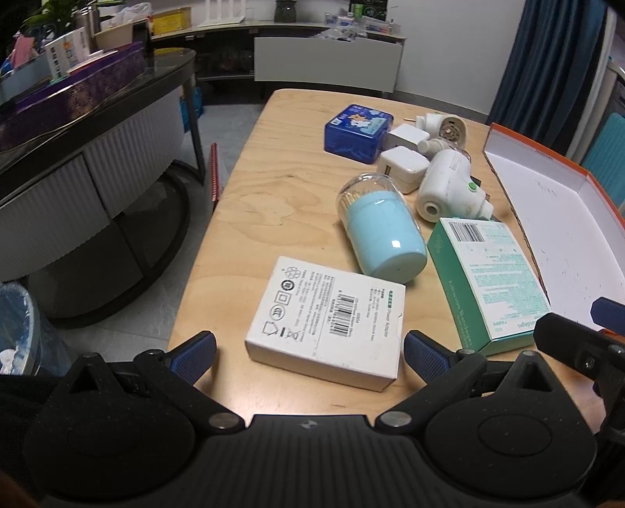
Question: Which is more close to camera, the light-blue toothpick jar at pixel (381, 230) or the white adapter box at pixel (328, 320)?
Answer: the white adapter box

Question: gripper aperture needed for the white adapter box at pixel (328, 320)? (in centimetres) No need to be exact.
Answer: 7 cm

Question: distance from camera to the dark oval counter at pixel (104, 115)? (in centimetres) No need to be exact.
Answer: 26 cm

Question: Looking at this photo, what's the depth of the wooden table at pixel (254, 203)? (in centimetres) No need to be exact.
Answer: 24 cm

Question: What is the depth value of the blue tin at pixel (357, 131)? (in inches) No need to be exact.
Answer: 11 in

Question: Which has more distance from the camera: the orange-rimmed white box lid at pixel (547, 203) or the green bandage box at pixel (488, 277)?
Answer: the orange-rimmed white box lid

